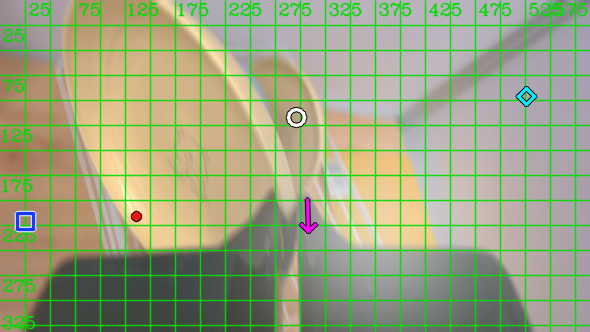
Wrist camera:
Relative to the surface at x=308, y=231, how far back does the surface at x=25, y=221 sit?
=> 255 mm
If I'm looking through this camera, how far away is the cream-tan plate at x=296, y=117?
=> 402 mm
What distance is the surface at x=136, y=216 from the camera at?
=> 224 mm
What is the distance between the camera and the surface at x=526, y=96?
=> 500 mm
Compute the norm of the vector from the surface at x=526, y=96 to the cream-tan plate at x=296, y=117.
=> 408 mm
